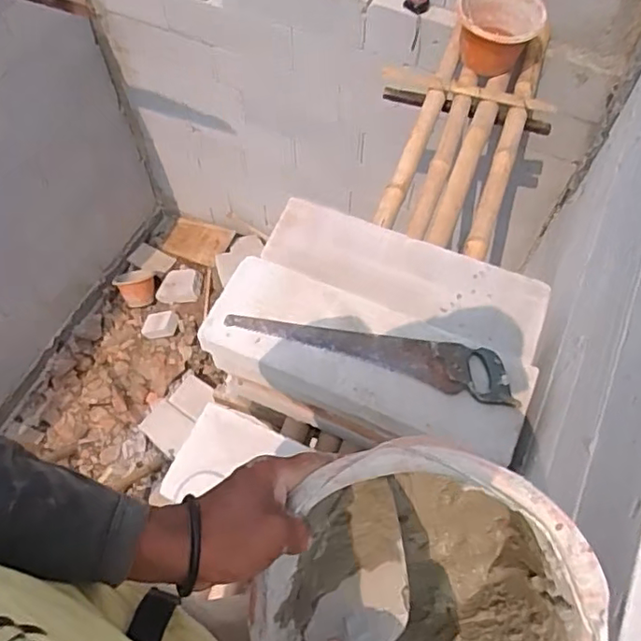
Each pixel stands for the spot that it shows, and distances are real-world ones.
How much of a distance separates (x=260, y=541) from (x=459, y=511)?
0.259 meters

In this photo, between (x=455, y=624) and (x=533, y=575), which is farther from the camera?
(x=455, y=624)

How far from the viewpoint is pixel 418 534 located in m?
0.576

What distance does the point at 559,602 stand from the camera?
427 mm

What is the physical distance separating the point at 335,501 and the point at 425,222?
4.509 ft

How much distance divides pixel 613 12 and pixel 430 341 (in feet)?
5.479

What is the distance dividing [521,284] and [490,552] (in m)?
0.839

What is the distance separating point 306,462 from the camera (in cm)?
40.6

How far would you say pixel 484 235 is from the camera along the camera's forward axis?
1684 millimetres

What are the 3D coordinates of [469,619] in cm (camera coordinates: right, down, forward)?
(13.5, 27.0, 53.8)

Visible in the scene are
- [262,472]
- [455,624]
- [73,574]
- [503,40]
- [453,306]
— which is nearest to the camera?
[73,574]

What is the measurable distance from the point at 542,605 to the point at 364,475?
19.7cm

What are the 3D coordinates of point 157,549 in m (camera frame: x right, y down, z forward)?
(-0.096, 0.135, 0.350)

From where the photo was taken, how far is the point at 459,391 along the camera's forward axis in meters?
1.077

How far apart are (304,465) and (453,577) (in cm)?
25.9

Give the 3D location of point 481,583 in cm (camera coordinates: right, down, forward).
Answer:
(15.1, 24.7, 55.8)

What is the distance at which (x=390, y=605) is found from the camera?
44.0cm

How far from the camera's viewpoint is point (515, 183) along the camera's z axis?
2689mm

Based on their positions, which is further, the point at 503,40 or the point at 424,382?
the point at 503,40

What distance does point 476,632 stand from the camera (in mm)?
522

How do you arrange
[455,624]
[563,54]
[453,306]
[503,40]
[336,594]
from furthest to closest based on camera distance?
[563,54]
[503,40]
[453,306]
[455,624]
[336,594]

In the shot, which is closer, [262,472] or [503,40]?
[262,472]

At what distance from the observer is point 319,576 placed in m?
0.476
